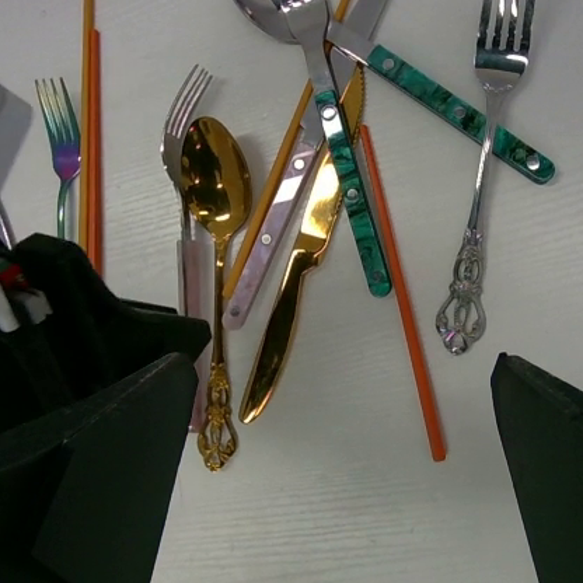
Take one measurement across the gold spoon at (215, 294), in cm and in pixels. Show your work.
True size ~ 20.2 cm
Endpoints: (215, 119), (215, 470)
Apparent size = 470 - 119 = 351 px
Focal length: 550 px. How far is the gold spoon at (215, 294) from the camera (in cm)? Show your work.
Distance from the camera = focal length * true size / apparent size = 550 * 20.2 / 351 = 31.7 cm
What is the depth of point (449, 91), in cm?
29.1
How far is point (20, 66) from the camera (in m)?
0.360
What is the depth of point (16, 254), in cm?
17.0
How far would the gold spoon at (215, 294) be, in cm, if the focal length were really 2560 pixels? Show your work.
Distance from the camera = focal length * true size / apparent size = 2560 * 20.2 / 351 = 147.3 cm
